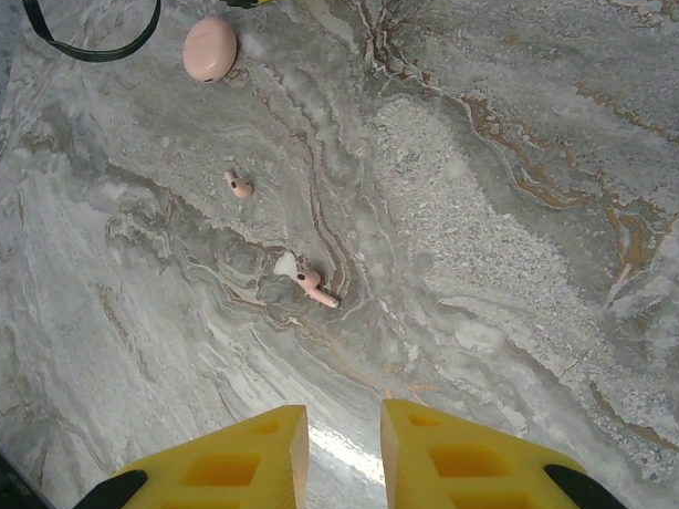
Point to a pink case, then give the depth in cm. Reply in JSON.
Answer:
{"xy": [209, 48], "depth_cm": 33.2}

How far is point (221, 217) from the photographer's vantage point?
1.094ft

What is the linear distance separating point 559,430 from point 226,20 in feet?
1.222

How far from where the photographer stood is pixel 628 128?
201mm

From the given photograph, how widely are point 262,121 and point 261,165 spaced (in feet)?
0.112

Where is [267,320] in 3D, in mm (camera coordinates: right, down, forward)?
(-50, 46, 300)

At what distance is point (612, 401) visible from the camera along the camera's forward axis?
0.193 m

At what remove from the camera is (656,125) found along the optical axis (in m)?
0.195

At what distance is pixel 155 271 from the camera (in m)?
0.368

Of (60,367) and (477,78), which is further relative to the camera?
(60,367)

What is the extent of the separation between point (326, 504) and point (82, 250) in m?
0.341

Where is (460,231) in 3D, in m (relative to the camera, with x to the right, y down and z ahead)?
(0.066, -0.012, 0.236)

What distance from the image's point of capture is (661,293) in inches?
7.39

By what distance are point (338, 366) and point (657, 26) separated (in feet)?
0.783

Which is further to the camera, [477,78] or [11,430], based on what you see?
[11,430]

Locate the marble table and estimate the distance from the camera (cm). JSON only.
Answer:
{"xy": [514, 269], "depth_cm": 22.0}

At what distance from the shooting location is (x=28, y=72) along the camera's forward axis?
1.763ft

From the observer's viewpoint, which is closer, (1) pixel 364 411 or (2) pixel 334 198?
(1) pixel 364 411

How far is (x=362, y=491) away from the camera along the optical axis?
250 millimetres
